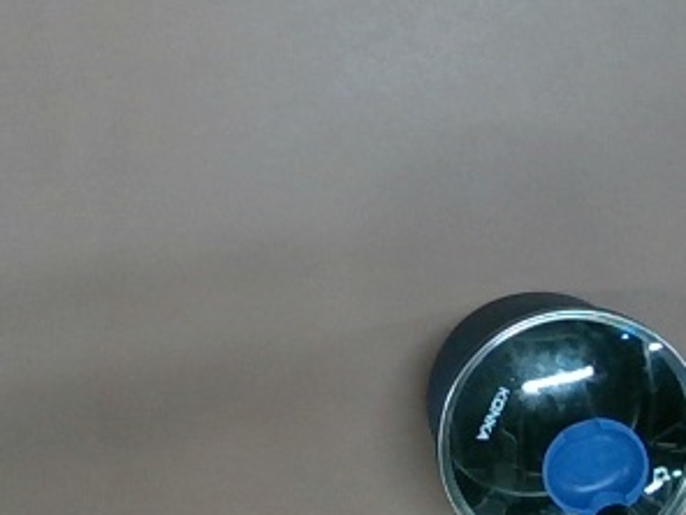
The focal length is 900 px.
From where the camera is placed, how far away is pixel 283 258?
0.64 meters

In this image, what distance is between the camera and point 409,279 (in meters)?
0.65

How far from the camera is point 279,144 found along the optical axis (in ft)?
2.07

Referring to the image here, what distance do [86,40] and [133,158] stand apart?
0.291 ft

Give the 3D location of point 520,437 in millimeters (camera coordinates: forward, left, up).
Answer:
(575, -111, -112)

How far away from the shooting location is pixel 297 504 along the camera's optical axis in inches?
26.32

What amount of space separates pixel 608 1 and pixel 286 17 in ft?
0.74

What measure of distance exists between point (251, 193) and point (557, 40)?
0.24 metres

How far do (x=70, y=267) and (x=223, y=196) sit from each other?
12.2 centimetres

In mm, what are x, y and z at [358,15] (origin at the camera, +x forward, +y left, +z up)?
(620, -10, 169)

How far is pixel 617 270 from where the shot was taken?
654 millimetres

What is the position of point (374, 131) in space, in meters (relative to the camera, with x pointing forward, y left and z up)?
(0.632, -0.021, 0.090)

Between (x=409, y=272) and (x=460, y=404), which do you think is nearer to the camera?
(x=460, y=404)

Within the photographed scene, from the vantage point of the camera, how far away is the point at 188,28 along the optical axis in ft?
2.02

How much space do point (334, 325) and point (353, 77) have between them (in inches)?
6.97

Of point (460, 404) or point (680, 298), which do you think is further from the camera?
point (680, 298)

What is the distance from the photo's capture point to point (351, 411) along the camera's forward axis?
660mm

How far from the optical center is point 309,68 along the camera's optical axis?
624mm

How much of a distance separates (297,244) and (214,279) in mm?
65

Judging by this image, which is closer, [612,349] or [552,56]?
[612,349]

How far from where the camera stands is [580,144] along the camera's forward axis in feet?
2.10
